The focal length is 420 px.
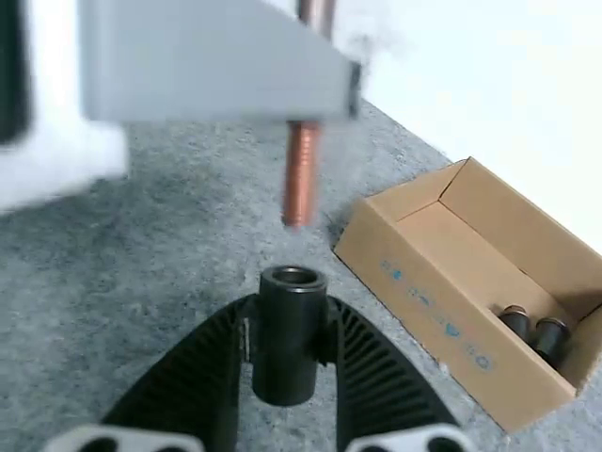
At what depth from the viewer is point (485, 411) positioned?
24.1 centimetres

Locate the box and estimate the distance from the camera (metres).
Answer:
(423, 291), 0.247 metres

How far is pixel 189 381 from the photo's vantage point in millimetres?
89

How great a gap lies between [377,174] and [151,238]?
8.46 inches

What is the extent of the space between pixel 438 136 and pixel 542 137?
103 mm

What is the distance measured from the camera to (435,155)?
1.502ft

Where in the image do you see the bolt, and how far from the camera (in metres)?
(303, 169), 0.114 metres

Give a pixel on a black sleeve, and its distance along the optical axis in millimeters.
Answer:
(289,329), 117 millimeters

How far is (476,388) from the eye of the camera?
0.790 feet

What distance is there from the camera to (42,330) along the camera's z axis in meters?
0.191

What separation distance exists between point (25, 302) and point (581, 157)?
0.437m

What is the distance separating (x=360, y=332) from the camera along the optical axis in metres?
0.111

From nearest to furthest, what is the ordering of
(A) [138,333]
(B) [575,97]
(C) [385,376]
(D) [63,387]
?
1. (C) [385,376]
2. (D) [63,387]
3. (A) [138,333]
4. (B) [575,97]

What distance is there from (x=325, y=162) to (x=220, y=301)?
18.2 centimetres

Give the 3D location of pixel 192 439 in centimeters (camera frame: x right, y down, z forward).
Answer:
(-2.0, 3.6, 7.3)

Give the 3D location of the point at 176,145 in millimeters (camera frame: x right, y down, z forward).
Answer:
(-102, -61, 318)

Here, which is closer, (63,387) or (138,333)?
(63,387)

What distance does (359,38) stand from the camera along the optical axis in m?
0.488

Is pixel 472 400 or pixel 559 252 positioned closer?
pixel 472 400

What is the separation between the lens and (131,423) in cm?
7.7
